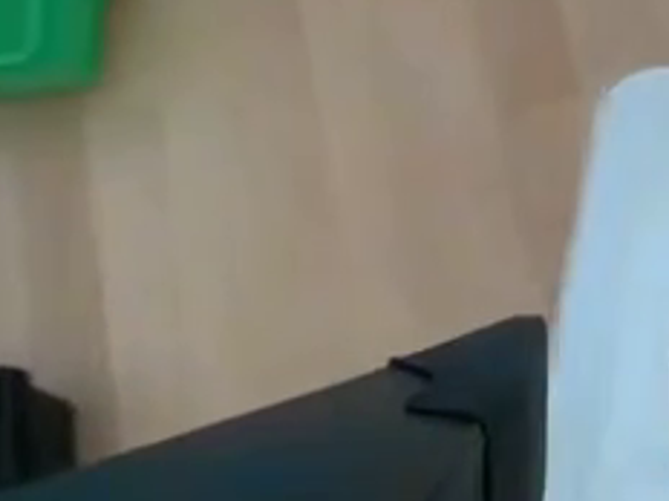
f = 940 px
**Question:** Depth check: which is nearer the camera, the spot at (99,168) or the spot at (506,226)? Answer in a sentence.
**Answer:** Weighing the spot at (99,168) against the spot at (506,226) for camera distance, the nearer is the spot at (506,226).

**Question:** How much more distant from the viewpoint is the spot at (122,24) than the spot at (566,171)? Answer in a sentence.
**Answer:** Compared with the spot at (566,171), the spot at (122,24) is farther from the lens by 11.5 cm.

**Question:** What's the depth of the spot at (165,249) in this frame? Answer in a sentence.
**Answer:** The range from the camera to the spot at (165,249) is 53.9 cm.

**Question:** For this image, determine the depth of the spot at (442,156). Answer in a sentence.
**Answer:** Seen from the camera, the spot at (442,156) lies at a depth of 49.1 cm.

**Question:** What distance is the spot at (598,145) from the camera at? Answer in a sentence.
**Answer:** The distance between the lens and the spot at (598,145) is 45.8 cm.

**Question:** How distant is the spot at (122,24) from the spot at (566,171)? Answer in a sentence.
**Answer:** The spot at (122,24) lies at a distance from the spot at (566,171) of about 28.3 cm.

